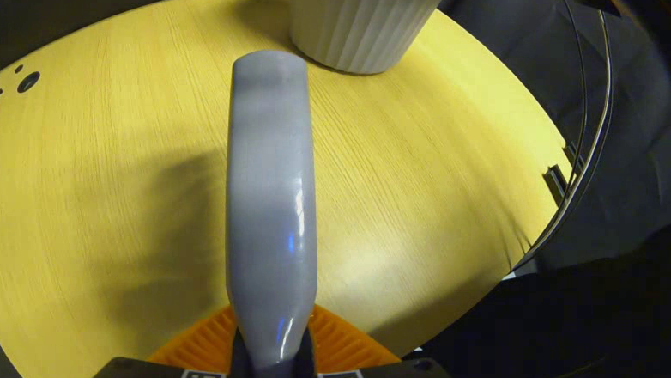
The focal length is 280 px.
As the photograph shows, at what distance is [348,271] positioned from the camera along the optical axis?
0.25 m

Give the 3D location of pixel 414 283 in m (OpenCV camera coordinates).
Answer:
(0.087, 0.110, 0.267)

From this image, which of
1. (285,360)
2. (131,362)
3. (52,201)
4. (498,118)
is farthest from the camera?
(498,118)

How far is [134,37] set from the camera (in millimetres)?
268

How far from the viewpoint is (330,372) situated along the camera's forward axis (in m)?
0.08

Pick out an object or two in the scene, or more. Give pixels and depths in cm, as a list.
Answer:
- white ribbed garbage bin [357,8]: 23.0 cm
- grey small broom [270,192]: 10.4 cm
- yellow wooden desktop [96,165]: 20.8 cm

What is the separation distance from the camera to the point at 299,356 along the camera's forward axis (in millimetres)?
90

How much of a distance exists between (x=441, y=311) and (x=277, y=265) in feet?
0.82

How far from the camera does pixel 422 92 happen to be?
370mm

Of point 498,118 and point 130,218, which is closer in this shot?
point 130,218

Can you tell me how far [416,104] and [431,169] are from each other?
0.11 metres

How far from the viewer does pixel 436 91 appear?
15.00 inches

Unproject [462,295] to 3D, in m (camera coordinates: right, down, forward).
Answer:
(0.155, 0.139, 0.277)

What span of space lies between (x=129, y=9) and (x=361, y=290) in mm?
601

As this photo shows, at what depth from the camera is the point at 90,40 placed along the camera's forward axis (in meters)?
0.24

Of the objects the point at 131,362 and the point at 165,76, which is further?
the point at 165,76

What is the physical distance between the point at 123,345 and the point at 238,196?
234mm

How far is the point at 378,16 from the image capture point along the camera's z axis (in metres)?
0.24
